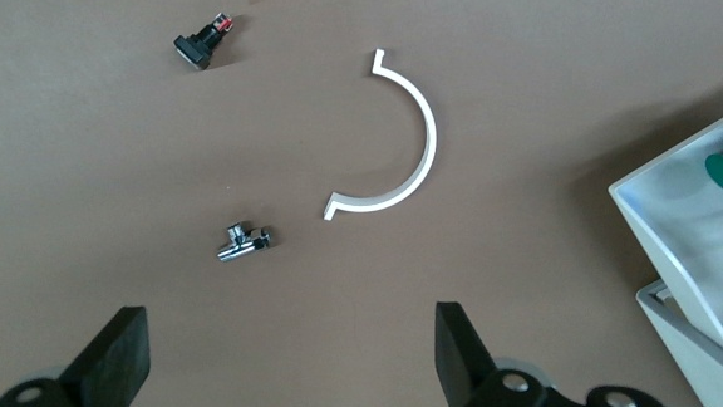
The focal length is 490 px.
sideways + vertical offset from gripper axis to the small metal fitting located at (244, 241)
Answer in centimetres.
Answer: left 8.3 cm, then down 9.8 cm
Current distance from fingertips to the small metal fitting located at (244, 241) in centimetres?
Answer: 40.4 cm
